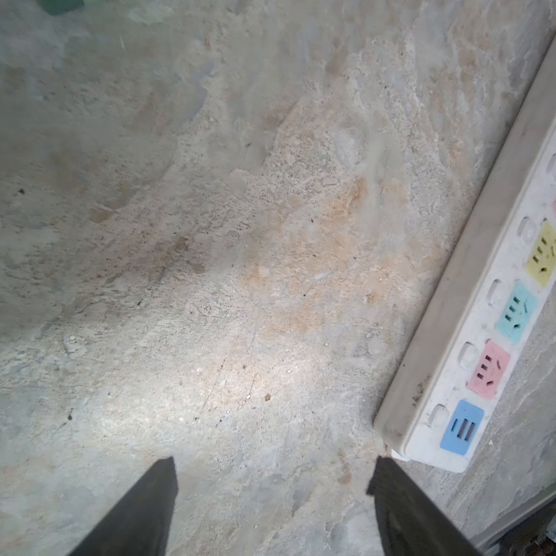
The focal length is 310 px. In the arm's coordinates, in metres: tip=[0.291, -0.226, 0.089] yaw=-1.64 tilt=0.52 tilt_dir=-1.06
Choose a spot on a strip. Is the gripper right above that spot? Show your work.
Strip: pixel (519, 289)
Where the gripper would land: (215, 367)
Gap right in the image ≈ 0.210 m
Gap up in the image ≈ 0.027 m
Image right, in the arm's axes = (cos(yaw), sin(yaw)) = (cos(-1.64), sin(-1.64)) = (-0.069, -0.998)
Image up, in the arm's axes = (-sin(yaw), cos(yaw)) = (0.998, -0.069)
Move = gap right × image right + gap up × image up = 0.210 × (-0.069, -0.998) + 0.027 × (0.998, -0.069) = (0.012, -0.211) m
Target = tip + move = (0.291, -0.226) + (0.012, -0.211) = (0.303, -0.437) m
Length of the move = √(0.012² + (-0.211)²) = 0.211 m
Lined up (within 0.02 m)? 0.211 ≥ 0.02, so no
